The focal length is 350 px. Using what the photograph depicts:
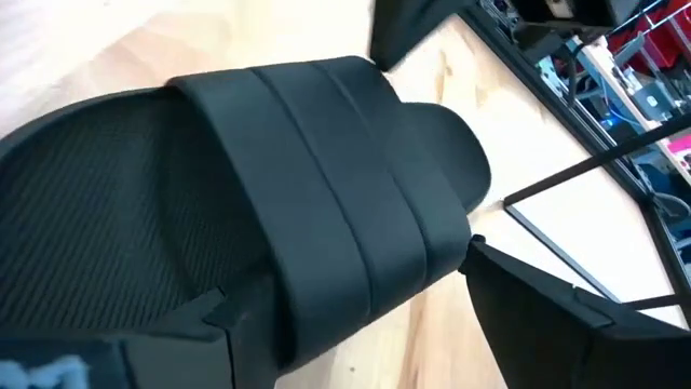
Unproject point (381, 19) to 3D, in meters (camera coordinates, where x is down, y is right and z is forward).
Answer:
(-0.063, 0.012, 0.125)

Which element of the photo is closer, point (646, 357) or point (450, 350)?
point (646, 357)

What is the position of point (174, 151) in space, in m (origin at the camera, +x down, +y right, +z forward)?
(-0.014, -0.054, 0.109)

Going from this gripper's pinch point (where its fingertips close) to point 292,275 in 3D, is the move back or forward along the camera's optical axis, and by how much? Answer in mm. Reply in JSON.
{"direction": "back", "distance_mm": 23}

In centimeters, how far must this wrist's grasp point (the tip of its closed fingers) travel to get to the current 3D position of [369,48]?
7.5

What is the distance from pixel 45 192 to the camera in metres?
0.090

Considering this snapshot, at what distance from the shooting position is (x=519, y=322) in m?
0.077

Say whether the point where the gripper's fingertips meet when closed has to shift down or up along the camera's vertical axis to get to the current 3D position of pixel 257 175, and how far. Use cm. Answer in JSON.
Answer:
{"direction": "up", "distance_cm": 2.4}

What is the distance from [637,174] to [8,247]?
760mm

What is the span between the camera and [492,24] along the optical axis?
1.429ft

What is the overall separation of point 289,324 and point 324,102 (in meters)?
0.068

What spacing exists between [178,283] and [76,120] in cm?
5.7

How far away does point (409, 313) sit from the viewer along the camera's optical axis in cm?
17.1

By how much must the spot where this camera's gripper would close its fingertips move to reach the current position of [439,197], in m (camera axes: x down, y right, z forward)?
(-0.018, 0.021, 0.011)

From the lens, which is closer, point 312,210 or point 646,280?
point 312,210

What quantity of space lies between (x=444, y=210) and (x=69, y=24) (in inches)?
5.98

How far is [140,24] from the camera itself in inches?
5.76

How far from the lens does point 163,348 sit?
0.135 feet

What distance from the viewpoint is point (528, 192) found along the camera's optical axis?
0.900ft

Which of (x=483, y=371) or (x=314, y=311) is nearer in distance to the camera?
(x=314, y=311)

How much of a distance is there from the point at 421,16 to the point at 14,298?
141 mm

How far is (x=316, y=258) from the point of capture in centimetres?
9.1

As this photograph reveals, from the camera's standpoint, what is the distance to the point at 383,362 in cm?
15.0

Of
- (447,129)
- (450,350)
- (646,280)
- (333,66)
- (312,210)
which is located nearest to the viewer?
(312,210)

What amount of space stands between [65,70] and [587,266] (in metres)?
0.410

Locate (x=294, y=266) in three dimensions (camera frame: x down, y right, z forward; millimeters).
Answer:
(18, -13, 87)

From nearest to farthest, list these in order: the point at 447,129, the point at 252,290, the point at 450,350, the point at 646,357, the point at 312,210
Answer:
1. the point at 646,357
2. the point at 252,290
3. the point at 312,210
4. the point at 450,350
5. the point at 447,129
